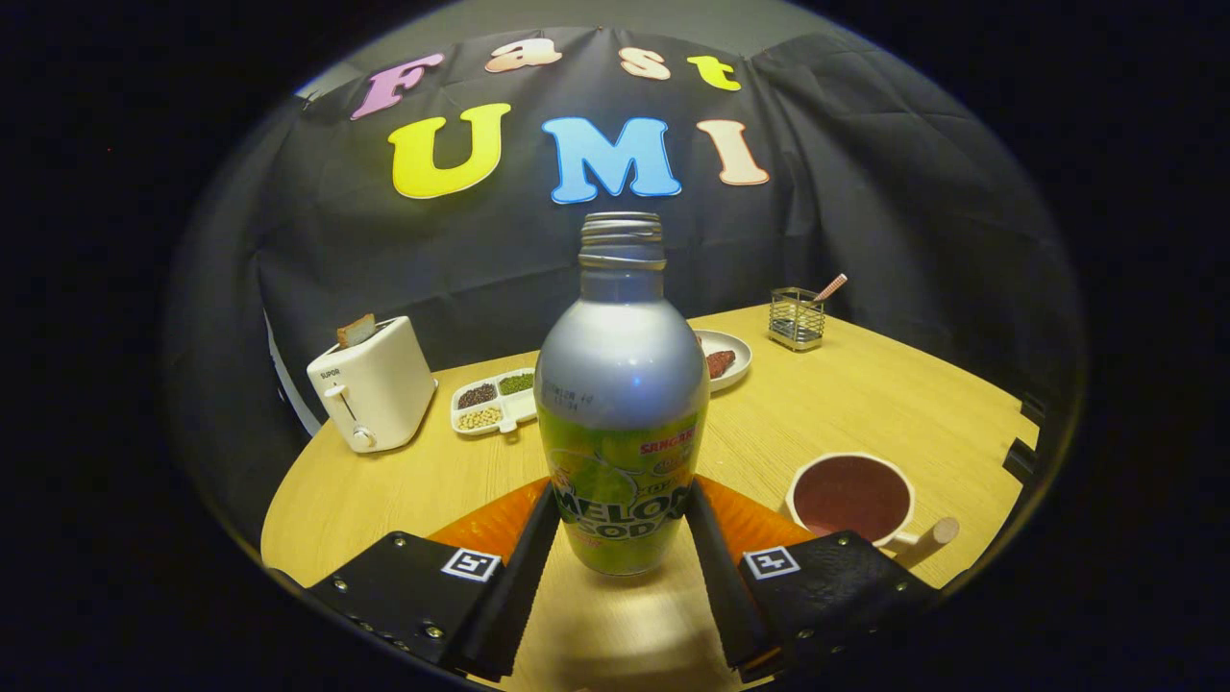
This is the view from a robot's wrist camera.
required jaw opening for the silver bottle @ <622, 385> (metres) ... 0.056
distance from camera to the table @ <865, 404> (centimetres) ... 29.4
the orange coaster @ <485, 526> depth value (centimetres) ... 9.2
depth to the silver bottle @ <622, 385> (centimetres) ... 8.4
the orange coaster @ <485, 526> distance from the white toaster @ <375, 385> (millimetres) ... 338
